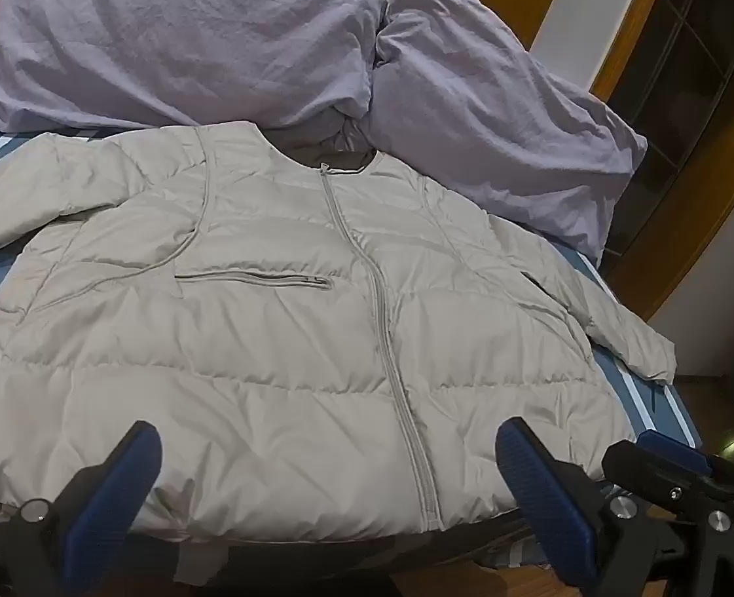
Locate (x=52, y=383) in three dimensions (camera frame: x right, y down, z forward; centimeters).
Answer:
(-17.1, 4.5, 16.8)

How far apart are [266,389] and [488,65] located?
579mm

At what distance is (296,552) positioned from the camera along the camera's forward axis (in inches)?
7.51

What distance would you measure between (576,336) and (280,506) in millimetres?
358

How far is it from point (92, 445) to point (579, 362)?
1.253 feet

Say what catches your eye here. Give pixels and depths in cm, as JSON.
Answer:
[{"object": "light grey puffer jacket", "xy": [268, 331], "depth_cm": 26.3}]

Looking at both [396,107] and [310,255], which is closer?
[310,255]

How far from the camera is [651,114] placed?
3.598 ft

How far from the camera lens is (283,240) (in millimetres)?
341

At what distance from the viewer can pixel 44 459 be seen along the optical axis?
13.9 cm

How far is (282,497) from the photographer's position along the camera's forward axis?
176 mm

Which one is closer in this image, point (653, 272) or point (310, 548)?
point (310, 548)

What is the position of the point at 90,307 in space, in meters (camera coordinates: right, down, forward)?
(-0.172, 0.004, 0.210)

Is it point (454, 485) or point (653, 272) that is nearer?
point (454, 485)

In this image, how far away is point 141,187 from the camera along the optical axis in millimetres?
340

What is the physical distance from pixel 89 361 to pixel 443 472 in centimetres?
22.4

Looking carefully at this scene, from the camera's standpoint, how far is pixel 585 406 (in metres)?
0.30

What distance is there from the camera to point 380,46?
54.6cm
